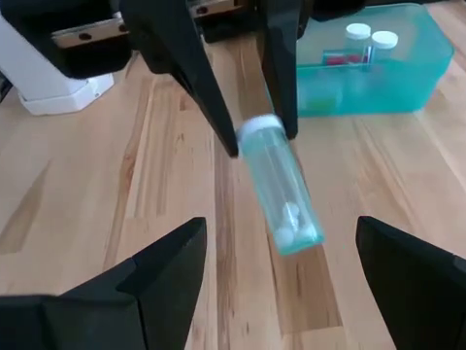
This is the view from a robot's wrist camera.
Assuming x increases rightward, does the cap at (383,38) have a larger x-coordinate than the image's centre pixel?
Yes
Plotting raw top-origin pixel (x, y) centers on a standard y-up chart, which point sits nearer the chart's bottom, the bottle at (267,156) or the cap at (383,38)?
The cap
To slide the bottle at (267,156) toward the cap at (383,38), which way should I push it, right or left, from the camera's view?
Right
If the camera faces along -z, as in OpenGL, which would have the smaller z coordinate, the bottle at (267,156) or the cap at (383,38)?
The cap
